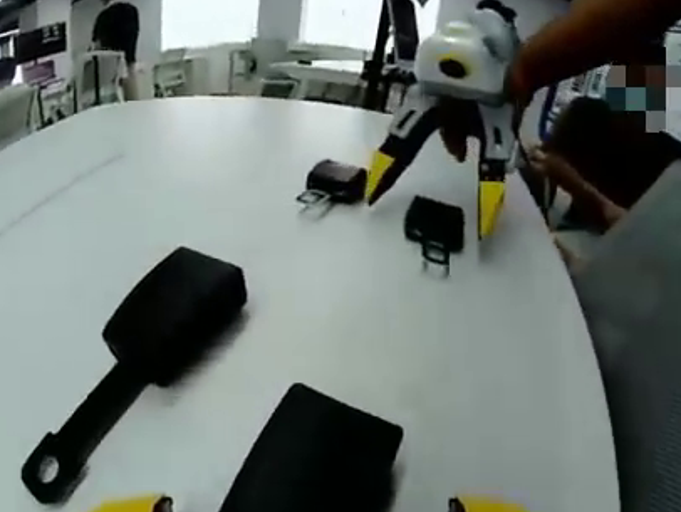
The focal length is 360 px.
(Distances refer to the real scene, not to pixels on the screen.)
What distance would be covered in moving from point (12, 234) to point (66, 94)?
3.05 meters

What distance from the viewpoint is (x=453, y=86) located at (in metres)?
0.28

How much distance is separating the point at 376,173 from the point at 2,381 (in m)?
0.32

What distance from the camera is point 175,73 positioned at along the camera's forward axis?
3.89m

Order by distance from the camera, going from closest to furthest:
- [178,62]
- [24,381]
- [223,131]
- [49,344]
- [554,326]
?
[24,381] → [49,344] → [554,326] → [223,131] → [178,62]

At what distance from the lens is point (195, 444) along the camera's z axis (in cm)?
12.8

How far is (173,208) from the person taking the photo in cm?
29.3

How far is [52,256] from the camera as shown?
0.737ft

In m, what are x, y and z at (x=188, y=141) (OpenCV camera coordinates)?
(-0.212, -0.175, 0.467)

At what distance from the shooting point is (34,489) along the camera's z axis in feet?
0.28

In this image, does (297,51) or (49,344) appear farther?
(297,51)

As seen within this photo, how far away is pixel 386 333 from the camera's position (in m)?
0.20

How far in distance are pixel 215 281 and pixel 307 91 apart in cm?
249.2

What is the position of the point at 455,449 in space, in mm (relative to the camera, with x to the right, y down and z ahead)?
(57, 87, 143)

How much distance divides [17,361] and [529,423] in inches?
11.87

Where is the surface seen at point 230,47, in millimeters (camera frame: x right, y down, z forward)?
(-1362, -2922, 4094)

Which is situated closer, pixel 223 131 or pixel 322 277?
pixel 322 277

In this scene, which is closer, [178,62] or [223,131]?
[223,131]

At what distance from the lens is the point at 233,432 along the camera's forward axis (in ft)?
0.45

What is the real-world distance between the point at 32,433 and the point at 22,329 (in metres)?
0.09

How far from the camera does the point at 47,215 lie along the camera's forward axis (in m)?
0.28

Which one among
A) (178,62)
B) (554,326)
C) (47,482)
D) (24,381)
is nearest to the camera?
(47,482)

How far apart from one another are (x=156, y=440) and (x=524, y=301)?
25.8 cm
